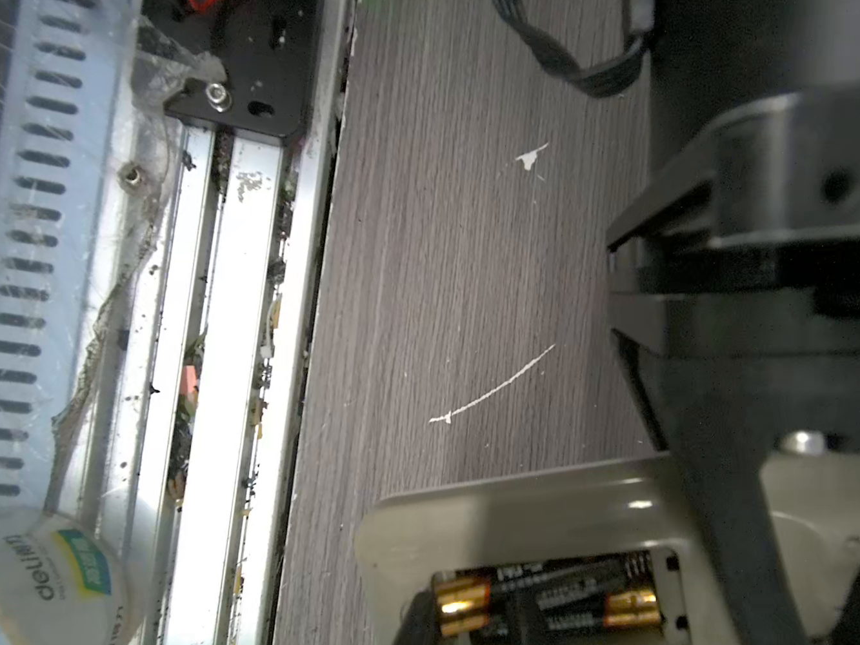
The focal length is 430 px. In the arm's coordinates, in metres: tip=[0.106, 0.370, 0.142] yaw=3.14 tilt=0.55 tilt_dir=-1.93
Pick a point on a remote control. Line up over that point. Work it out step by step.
Remote control: at (522, 516)
Spot straight below the gripper: (465, 598)
Error right in the image ≈ 0.012 m
Error up in the image ≈ 0.018 m
Image right, in the arm's axes = (cos(yaw), sin(yaw)) = (cos(3.14), sin(3.14)) = (-1.000, 0.002)
Image up, in the arm's axes = (-sin(yaw), cos(yaw)) = (-0.002, -1.000)
Move = error right * image right + error up * image up = 0.012 * (-1.000, 0.002) + 0.018 * (-0.002, -1.000) = (-0.012, -0.018) m
Target = tip + move = (0.106, 0.370) + (-0.012, -0.018) = (0.094, 0.352) m
Distance to move = sqrt((-0.012)^2 + (-0.018)^2) = 0.022 m
Lined up before the move (within 0.02 m)? 0.022 >= 0.02, so no
